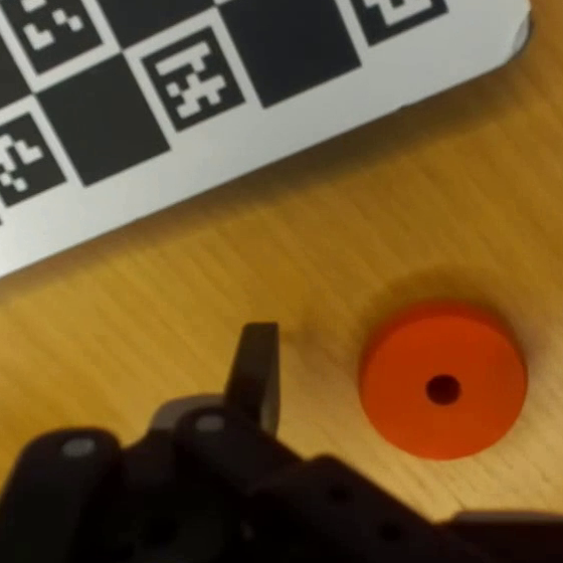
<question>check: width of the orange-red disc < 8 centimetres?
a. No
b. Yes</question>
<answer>b</answer>
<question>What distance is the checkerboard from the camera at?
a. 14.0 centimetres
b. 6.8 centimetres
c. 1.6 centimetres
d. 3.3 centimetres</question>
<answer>a</answer>
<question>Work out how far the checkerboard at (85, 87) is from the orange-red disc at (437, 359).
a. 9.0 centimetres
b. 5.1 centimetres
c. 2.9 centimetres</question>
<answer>a</answer>
